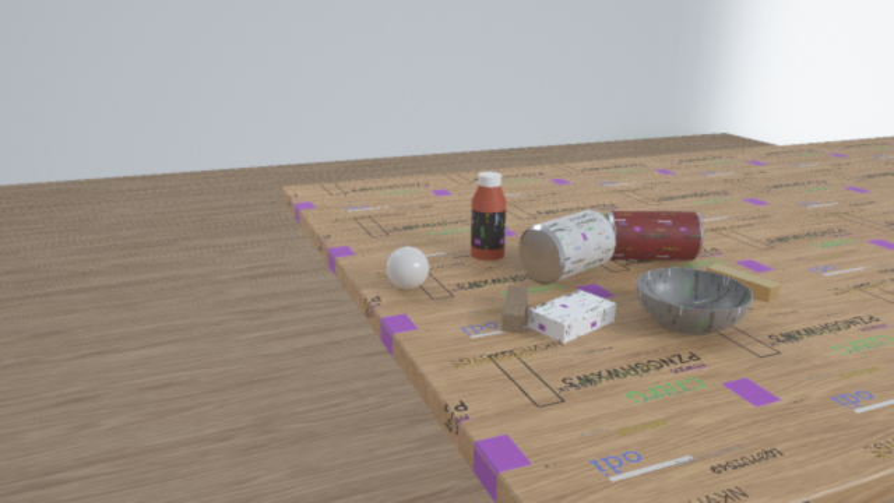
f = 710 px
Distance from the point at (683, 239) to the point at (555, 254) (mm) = 198
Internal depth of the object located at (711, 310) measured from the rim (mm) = 36
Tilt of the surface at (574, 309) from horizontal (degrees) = 0
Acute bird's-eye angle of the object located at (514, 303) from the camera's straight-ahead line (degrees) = 9
